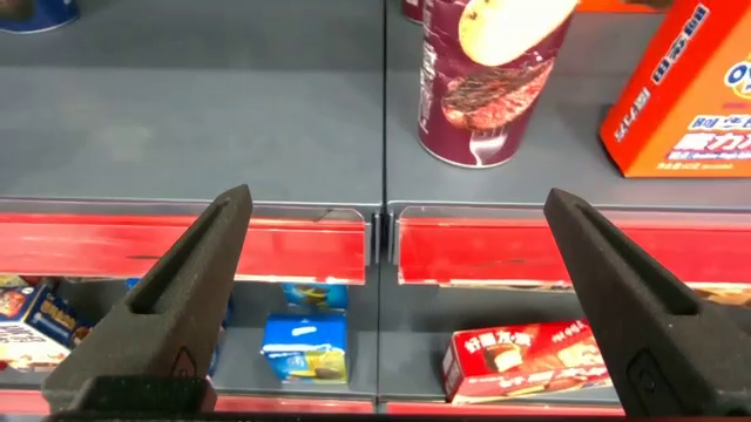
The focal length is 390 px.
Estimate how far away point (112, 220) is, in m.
0.21
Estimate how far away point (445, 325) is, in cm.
56.7
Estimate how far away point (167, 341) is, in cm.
7.0
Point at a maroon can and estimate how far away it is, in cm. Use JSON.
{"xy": [494, 39], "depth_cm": 16.3}
